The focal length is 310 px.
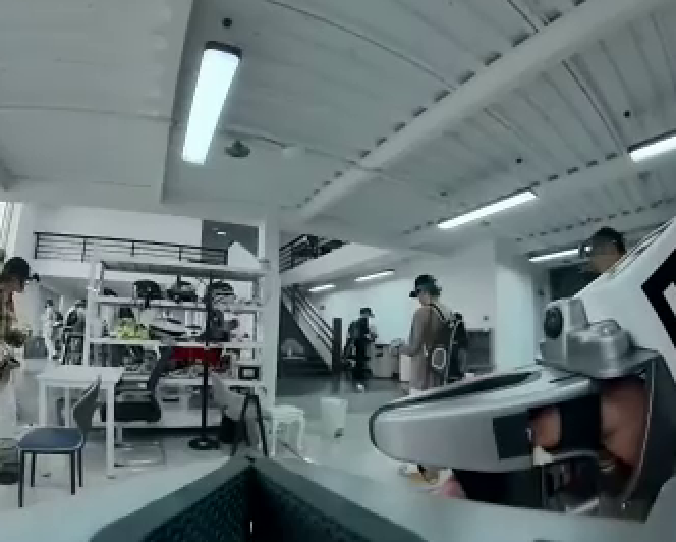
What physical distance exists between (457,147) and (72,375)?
3.900 m

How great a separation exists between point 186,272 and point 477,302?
4777 millimetres

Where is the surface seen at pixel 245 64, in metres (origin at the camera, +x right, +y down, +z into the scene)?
(-0.539, -1.416, 1.838)

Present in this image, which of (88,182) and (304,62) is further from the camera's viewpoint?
(88,182)

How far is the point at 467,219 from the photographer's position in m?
3.593

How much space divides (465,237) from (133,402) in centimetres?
545.7

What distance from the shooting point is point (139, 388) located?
2.380m

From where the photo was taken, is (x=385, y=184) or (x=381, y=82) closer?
(x=381, y=82)

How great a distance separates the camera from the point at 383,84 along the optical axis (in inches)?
85.87

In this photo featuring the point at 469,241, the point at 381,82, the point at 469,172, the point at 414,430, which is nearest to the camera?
the point at 414,430

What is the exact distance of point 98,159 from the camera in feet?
8.153

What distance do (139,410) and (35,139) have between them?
277.7 centimetres

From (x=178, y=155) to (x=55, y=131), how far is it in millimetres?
1213

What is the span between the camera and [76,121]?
189.2cm

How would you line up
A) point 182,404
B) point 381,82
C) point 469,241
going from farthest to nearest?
1. point 469,241
2. point 182,404
3. point 381,82

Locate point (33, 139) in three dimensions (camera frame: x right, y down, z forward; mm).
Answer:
(-2724, -1380, 1894)

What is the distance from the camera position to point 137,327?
8.621 ft

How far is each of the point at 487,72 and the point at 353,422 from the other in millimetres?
3906

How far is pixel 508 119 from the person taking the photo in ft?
8.345

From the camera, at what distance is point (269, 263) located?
3885 mm

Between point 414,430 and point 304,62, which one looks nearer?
point 414,430

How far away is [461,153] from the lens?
3086 mm

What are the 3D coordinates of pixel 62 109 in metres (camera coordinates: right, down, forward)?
(-2.068, -1.405, 1.687)
